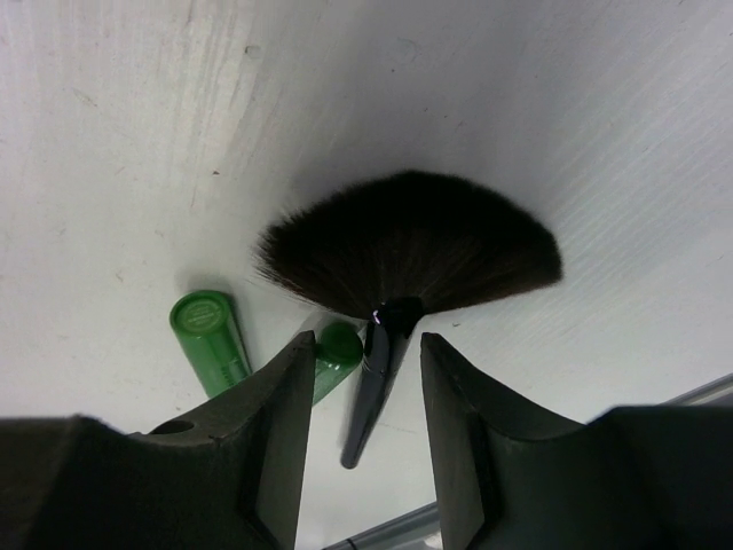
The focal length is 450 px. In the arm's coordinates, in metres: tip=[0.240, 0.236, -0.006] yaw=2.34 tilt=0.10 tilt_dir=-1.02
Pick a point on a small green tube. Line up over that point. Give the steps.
Small green tube: pixel (202, 317)
Where the gripper would land: (366, 348)
Gap right in the image ≈ -0.053 m
Gap up in the image ≈ 0.010 m
Image right, in the arm's axes = (cos(yaw), sin(yaw)) = (cos(2.34), sin(2.34)) = (-0.696, 0.718)
Image up, in the arm's axes = (-sin(yaw), cos(yaw)) = (-0.718, -0.696)
Move = gap right · image right + gap up · image up = -0.053 · (-0.696, 0.718) + 0.010 · (-0.718, -0.696) = (0.030, -0.045) m
New position = tip + move = (0.240, 0.236) + (0.030, -0.045) = (0.270, 0.191) m
Distance to move = √(0.030² + (-0.045)²) = 0.054 m
Lined up before the move (within 0.02 m)? 0.054 ≥ 0.02, so no
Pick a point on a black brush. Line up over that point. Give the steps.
Black brush: pixel (403, 246)
Where the gripper would land: (366, 348)
Gap right in the image ≈ 0.011 m
Gap up in the image ≈ 0.040 m
Image right, in the arm's axes = (cos(yaw), sin(yaw)) = (cos(2.34), sin(2.34)) = (-0.696, 0.718)
Image up, in the arm's axes = (-sin(yaw), cos(yaw)) = (-0.718, -0.696)
Move = gap right · image right + gap up · image up = 0.011 · (-0.696, 0.718) + 0.040 · (-0.718, -0.696) = (-0.036, -0.020) m
New position = tip + move = (0.240, 0.236) + (-0.036, -0.020) = (0.204, 0.216) m
Distance to move = √((-0.036)² + (-0.020)²) = 0.041 m
Lined up before the move (within 0.02 m)? 0.041 ≥ 0.02, so no
